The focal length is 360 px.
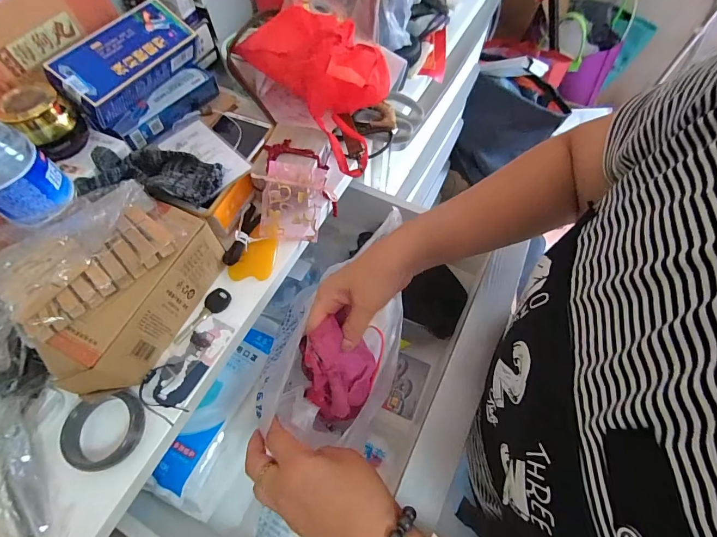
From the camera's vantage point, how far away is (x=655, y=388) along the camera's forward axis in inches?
7.48

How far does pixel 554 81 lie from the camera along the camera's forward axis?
4.307ft

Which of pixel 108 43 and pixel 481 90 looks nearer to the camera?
pixel 108 43

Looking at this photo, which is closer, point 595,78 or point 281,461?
point 281,461

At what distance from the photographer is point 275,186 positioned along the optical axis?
16.26 inches

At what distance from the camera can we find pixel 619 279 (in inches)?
8.97

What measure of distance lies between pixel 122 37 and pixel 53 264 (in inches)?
10.54

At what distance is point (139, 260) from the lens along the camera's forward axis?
0.327 m

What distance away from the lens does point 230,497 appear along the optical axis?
1.404 feet

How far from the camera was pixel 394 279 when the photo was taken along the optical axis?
33.9cm

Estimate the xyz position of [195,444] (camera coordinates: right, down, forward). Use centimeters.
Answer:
(-19.2, 20.7, 41.1)

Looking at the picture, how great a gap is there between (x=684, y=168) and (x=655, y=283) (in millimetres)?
73

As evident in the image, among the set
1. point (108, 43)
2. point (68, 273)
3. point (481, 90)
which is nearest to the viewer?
point (68, 273)

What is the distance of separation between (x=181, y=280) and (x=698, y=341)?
393mm

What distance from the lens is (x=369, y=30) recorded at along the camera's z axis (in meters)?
0.561

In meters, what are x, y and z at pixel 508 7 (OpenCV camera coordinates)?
(0.543, -0.948, 1.354)

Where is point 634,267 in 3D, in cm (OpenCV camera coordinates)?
(16.7, 0.0, 22.2)

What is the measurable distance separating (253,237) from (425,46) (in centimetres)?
45.7

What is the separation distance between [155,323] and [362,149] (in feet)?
1.038

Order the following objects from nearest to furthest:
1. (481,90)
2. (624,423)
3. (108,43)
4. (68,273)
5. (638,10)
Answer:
(624,423), (68,273), (108,43), (481,90), (638,10)

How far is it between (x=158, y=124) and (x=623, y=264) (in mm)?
481

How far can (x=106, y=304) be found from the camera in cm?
31.8

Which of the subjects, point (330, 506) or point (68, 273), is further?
point (68, 273)
